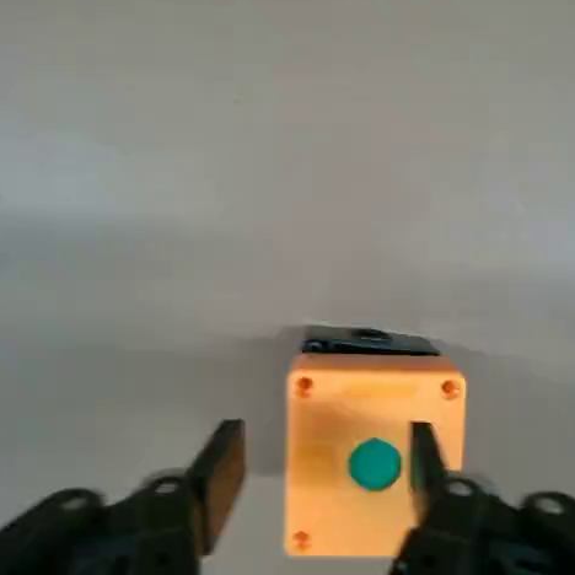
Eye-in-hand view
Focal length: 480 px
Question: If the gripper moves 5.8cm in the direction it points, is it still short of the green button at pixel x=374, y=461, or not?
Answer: No

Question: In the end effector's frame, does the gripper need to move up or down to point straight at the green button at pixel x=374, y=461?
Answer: Down

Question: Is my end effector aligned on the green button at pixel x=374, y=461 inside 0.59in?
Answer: No

